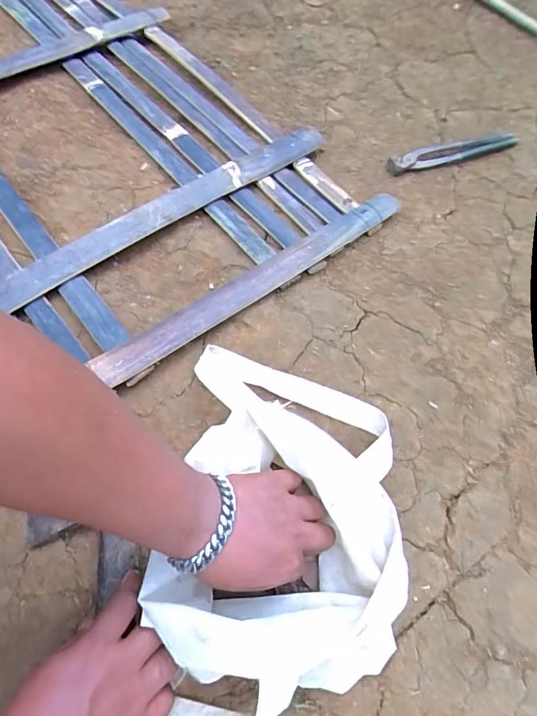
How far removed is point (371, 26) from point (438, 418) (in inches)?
31.91

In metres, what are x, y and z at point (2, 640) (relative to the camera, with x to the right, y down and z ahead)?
(-0.233, 0.247, 0.390)

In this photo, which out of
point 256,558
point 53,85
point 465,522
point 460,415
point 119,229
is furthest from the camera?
point 53,85

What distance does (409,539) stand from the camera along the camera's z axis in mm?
437

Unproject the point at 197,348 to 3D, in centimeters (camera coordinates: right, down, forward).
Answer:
(-8.6, -1.2, 53.3)

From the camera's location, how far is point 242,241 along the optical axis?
596mm

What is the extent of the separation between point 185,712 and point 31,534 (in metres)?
0.210

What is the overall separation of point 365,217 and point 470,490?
368mm

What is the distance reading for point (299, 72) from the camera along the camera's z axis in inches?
31.16

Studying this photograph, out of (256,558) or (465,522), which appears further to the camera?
(465,522)

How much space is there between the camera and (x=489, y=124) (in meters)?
0.746

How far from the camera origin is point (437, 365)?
1.728 ft

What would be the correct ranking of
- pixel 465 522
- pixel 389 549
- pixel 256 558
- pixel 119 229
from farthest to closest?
pixel 119 229, pixel 465 522, pixel 389 549, pixel 256 558

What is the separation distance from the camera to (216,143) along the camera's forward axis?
67.6 centimetres

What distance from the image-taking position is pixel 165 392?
19.91 inches

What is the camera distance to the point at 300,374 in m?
0.518

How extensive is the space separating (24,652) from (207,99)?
795 mm

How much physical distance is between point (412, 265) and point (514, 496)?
0.310 meters

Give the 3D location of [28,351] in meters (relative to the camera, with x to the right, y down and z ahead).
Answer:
(-0.112, -0.003, 0.207)

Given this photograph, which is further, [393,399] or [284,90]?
[284,90]

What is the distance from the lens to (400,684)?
1.253 feet

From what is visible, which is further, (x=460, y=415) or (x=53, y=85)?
(x=53, y=85)

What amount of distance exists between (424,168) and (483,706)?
0.670 m
